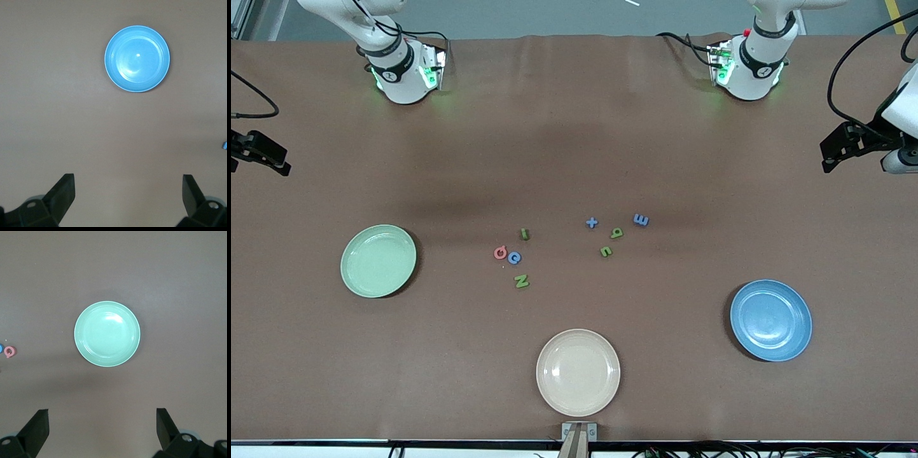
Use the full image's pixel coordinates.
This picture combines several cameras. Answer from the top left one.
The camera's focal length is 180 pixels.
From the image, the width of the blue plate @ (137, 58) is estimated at twenty centimetres.
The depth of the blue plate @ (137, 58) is fifty-seven centimetres.
